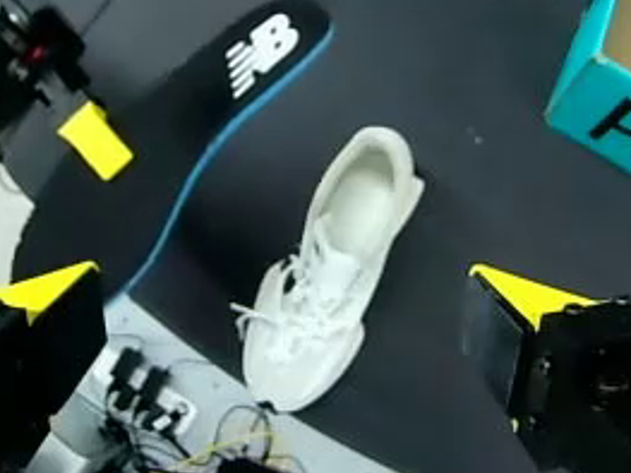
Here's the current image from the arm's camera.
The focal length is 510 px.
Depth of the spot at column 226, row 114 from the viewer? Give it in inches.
About 10.6 in from the camera.

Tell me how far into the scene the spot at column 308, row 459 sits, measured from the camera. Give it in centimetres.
Roughly 112.7 cm.

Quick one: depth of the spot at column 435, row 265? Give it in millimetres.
Looks like 523 mm.

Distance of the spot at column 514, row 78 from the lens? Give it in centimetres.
Its depth is about 53.8 cm.

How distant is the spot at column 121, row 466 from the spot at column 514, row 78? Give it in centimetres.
The distance is about 119.2 cm.

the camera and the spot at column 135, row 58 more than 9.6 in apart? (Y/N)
Y

